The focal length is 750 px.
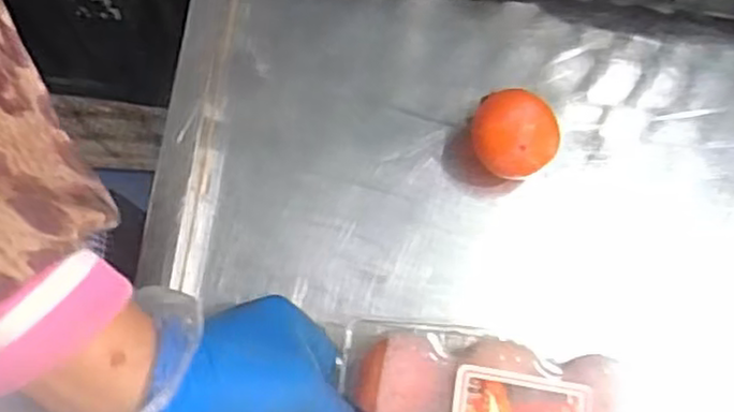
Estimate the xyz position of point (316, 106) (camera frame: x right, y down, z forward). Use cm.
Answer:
(-2.8, -5.5, 41.8)

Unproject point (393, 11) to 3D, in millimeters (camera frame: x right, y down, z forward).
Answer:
(15, -112, 432)

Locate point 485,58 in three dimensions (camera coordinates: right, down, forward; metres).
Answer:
(0.066, -0.083, 0.422)

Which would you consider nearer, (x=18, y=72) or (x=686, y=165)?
(x=18, y=72)

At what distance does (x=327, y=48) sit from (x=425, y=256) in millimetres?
131

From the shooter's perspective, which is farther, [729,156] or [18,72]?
[729,156]

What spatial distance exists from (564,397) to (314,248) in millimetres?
148

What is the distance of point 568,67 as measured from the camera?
424 millimetres

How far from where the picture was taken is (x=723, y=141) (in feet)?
1.372

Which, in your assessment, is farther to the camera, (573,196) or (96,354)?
(573,196)

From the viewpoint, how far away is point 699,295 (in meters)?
0.403

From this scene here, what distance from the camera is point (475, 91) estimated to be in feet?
1.371

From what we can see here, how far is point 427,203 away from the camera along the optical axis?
1.338 ft

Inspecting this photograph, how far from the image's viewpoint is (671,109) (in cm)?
42.1

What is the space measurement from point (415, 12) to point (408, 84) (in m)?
0.045

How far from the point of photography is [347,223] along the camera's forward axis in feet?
1.324

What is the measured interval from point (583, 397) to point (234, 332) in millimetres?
152

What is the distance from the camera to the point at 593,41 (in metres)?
0.429

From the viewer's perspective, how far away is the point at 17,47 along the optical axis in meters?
0.272

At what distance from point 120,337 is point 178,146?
0.137 metres

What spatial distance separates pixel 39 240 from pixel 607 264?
0.283 m
